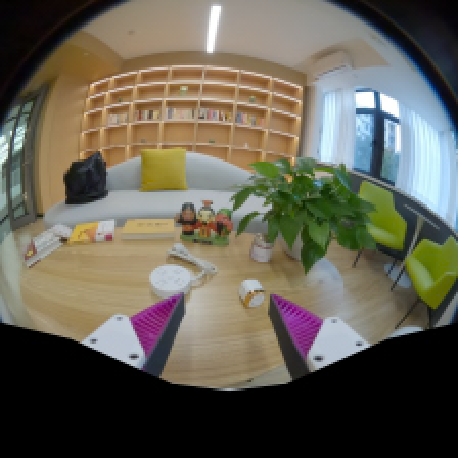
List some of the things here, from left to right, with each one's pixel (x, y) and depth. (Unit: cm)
yellow and white book: [97, 232], 53.6 cm
yellow pillow: [160, 168], 132.8 cm
round white power strip: [168, 279], 39.1 cm
colorful cartoon figurine: [187, 217], 59.9 cm
colorful cartoon figurine: [205, 215], 59.3 cm
light gray sofa: [207, 178], 152.7 cm
colorful cartoon figurine: [223, 223], 59.3 cm
small white jar: [250, 291], 36.5 cm
glass jar: [260, 248], 53.5 cm
green potted plant: [305, 201], 41.1 cm

